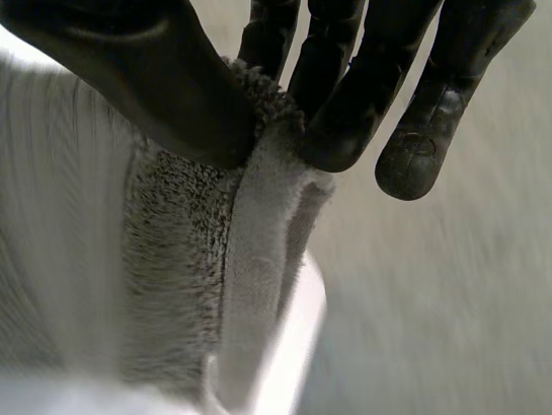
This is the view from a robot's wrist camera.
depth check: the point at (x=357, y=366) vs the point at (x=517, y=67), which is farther point at (x=357, y=366)
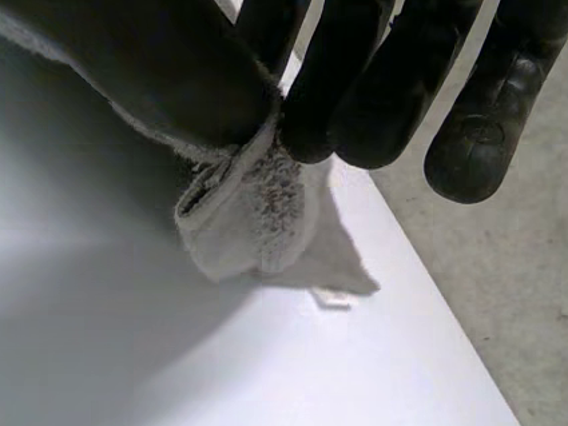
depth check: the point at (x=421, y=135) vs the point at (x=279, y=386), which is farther point at (x=421, y=135)
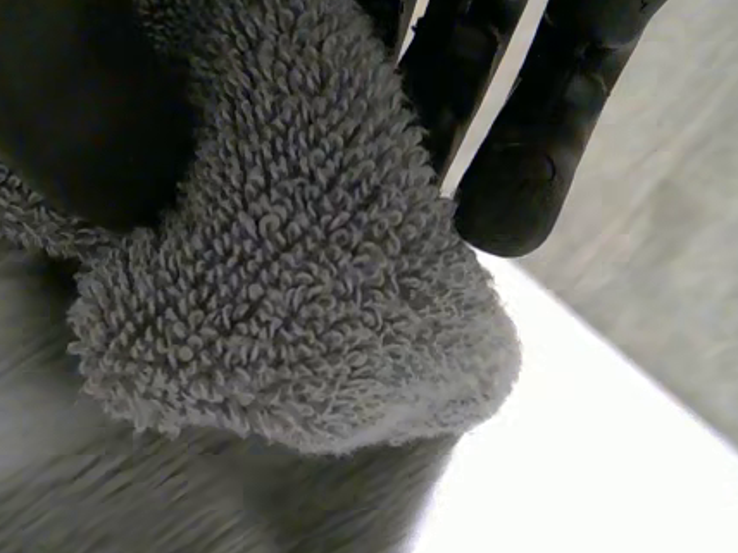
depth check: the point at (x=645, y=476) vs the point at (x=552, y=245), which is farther point at (x=552, y=245)
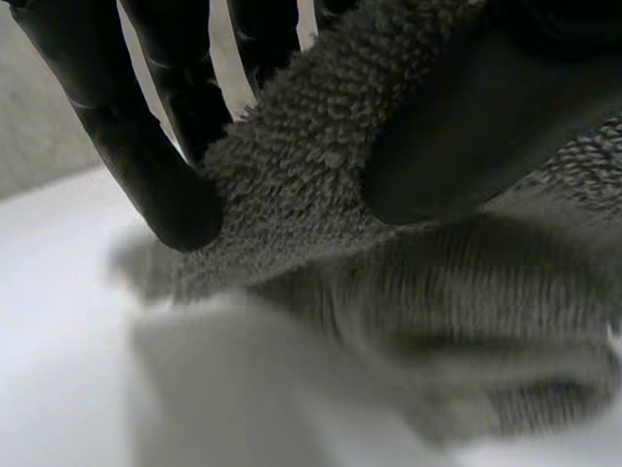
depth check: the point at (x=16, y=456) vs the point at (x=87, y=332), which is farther point at (x=87, y=332)
